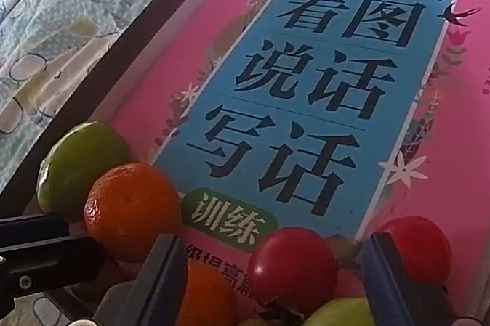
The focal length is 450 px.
Looking at this photo, is the orange at <131, 205> or the red tomato at <292, 268> farther from where the picture was taken?
Answer:
the orange
To pick up the red tomato at <292, 268>, how wide is it across?
Answer:
approximately 3.0 centimetres
